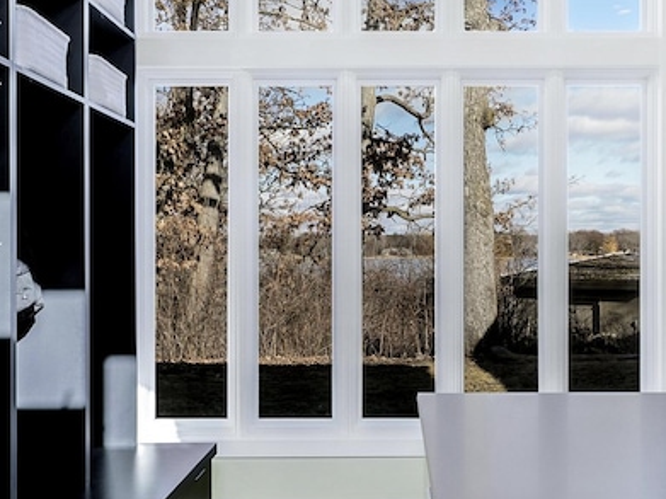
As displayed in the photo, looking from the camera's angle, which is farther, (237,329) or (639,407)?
(237,329)

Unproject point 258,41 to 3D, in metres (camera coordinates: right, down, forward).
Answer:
(-0.33, -0.93, 3.50)

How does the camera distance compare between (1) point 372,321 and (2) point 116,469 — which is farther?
(1) point 372,321

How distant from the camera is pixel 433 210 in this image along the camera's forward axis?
352 cm

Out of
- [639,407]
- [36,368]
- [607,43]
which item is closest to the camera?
[639,407]

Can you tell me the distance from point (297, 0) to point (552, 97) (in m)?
1.25

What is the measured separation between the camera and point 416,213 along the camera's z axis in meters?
3.53

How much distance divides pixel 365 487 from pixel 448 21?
7.03 ft

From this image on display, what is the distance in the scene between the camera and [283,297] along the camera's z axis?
359 cm

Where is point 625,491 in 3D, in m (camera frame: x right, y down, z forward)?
(0.43, 0.36, 1.10)

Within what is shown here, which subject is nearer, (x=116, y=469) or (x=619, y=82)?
(x=116, y=469)

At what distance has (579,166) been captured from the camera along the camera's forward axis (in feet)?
11.4

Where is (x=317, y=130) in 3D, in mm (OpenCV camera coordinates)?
(-67, -548, 3572)

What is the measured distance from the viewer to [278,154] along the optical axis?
11.8 feet

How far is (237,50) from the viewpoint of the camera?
351 centimetres

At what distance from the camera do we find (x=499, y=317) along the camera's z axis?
351 cm

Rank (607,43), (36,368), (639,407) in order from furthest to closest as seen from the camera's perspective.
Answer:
(607,43) > (36,368) > (639,407)

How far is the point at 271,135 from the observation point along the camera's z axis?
141 inches

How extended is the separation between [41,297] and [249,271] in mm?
1047

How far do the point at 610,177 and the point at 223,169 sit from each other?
1.78 meters

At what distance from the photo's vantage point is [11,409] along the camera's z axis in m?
2.19

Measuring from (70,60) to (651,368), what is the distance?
2725mm

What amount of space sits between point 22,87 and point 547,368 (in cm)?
241
